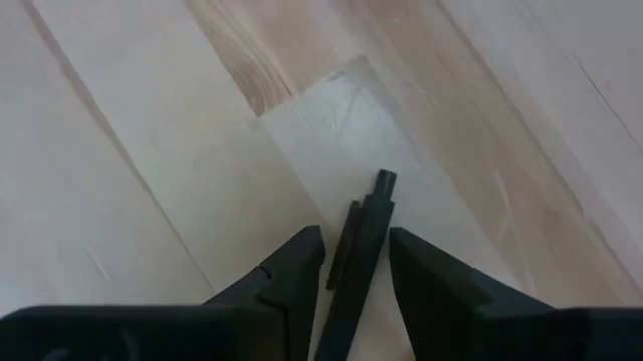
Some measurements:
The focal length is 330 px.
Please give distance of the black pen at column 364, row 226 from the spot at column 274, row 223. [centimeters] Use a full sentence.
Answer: The distance separating the black pen at column 364, row 226 and the spot at column 274, row 223 is roughly 2.7 centimeters.
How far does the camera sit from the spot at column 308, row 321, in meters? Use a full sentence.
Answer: The spot at column 308, row 321 appears at a camera distance of 0.088 meters.
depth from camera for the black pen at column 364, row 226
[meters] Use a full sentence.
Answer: Looking through the camera, the black pen at column 364, row 226 is about 0.099 meters away.
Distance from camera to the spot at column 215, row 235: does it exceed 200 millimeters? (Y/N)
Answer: N.
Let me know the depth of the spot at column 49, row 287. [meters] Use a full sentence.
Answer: The camera is separated from the spot at column 49, row 287 by 0.094 meters.
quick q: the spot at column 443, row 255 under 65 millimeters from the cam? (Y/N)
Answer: N.
